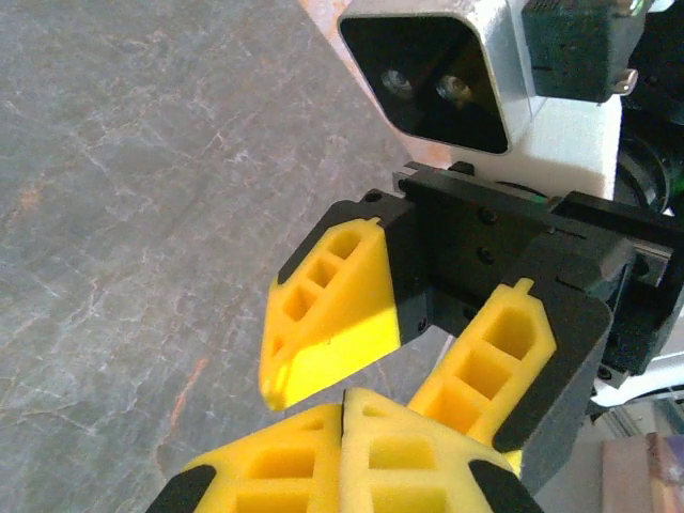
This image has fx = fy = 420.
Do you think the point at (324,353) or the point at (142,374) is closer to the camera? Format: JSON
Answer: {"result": "point at (324,353)"}
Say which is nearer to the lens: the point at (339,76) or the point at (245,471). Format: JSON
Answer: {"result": "point at (245,471)"}
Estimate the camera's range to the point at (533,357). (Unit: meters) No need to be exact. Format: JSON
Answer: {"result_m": 0.09}
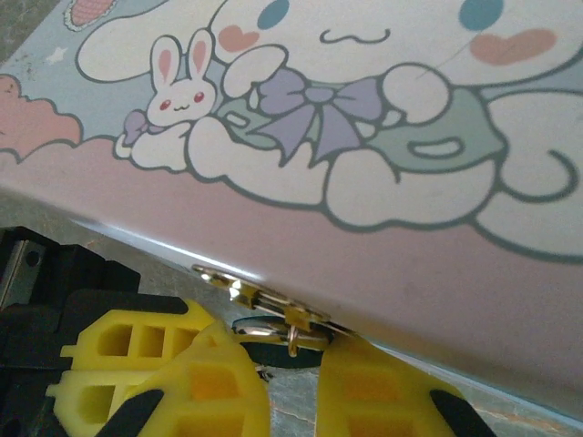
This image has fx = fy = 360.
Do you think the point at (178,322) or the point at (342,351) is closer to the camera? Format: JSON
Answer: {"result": "point at (342,351)"}
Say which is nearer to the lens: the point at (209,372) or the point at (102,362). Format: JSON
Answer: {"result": "point at (209,372)"}
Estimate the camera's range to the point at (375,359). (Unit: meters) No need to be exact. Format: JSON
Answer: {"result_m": 0.07}
